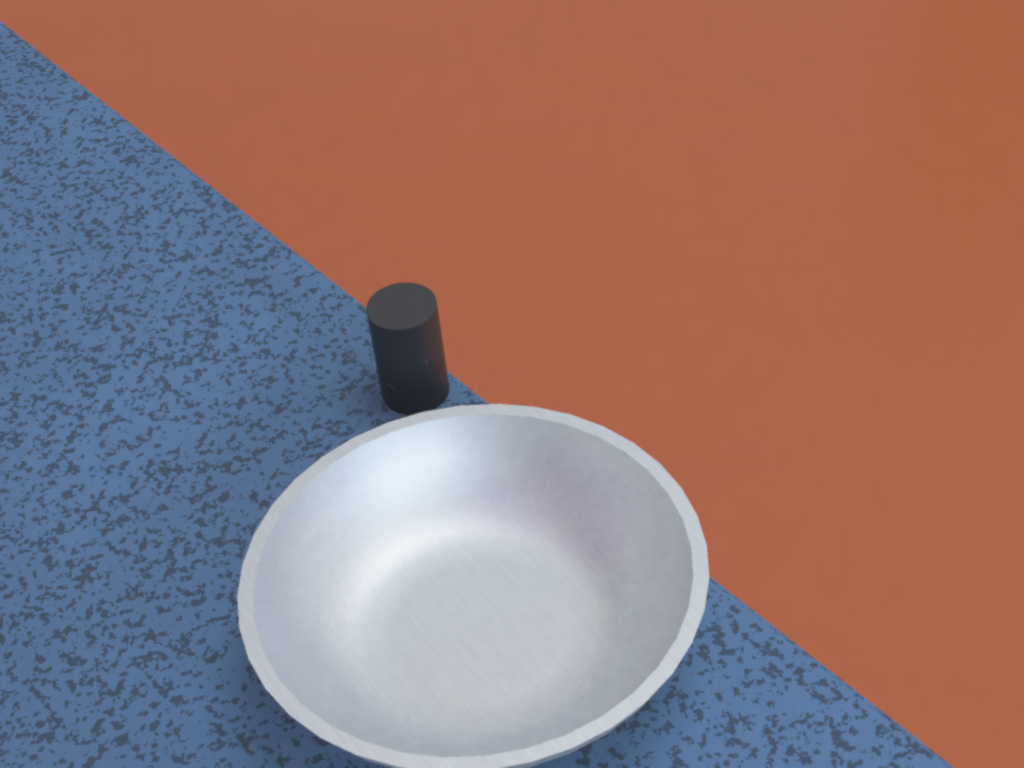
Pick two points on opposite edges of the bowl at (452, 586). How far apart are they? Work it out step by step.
Actual size ≈ 9.1 cm
Edge pixels: (239, 586), (707, 586)
Size in pixels = 707 − 239 = 468 px
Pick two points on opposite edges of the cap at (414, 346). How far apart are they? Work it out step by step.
Actual size ≈ 1.5 cm
Edge pixels: (374, 354), (442, 342)
Size in pixels = √((442 − 374)² + (354 − 342)²) = 69 px
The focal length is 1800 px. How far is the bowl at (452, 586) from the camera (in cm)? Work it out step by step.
Depth = focal length × actual size / size in pixels = 1800 × 9.1 / 468 = 35.0 cm
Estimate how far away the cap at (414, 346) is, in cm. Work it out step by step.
Depth = focal length × actual size / size in pixels = 1800 × 1.5 / 69 = 39.1 cm
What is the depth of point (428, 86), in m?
1.586
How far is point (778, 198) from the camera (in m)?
1.434
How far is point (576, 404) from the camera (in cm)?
128.7
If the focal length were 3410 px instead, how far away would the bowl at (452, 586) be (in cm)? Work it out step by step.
Depth = focal length × actual size / size in pixels = 3410 × 9.1 / 468 = 66.3 cm
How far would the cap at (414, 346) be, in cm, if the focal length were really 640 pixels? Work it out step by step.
Depth = focal length × actual size / size in pixels = 640 × 1.5 / 69 = 13.9 cm
